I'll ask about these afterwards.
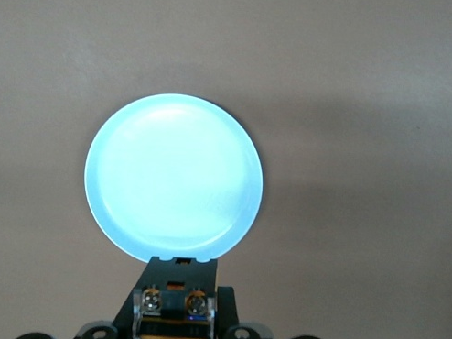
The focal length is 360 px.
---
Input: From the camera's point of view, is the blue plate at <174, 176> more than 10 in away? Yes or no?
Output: Yes.
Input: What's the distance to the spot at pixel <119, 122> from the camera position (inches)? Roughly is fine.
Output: 14 in.
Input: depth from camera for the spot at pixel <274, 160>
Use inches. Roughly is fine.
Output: 15 in.
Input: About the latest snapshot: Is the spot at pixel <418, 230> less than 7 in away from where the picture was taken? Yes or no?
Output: No.
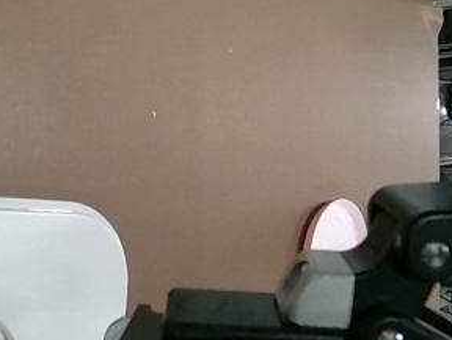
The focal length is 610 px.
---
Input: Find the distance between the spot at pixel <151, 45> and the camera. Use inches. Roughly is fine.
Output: 27 in.
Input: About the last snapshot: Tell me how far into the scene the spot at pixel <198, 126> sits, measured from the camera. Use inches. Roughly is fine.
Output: 29 in.
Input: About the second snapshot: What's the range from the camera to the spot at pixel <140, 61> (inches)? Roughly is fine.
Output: 26 in.
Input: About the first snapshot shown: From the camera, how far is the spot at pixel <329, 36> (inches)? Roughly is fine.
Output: 14 in.
